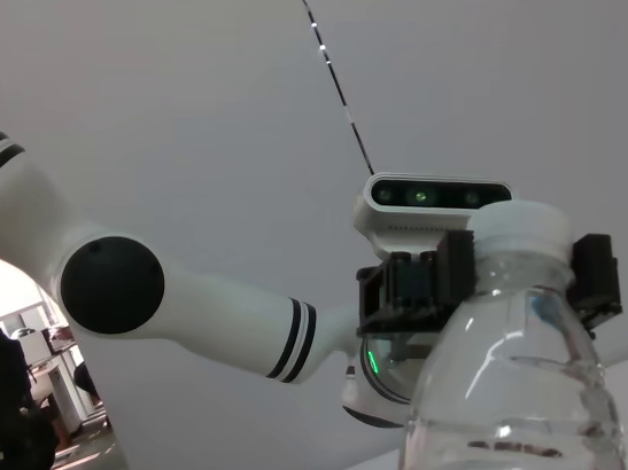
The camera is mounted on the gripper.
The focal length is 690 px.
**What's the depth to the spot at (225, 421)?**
83.4 cm

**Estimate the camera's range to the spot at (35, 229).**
40.7 cm

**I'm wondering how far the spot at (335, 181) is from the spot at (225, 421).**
31.4 cm

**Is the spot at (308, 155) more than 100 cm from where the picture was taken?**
no

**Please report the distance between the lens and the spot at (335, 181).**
81.6 cm

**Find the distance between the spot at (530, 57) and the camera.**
80.1 cm

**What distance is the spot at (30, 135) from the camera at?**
80.6 cm

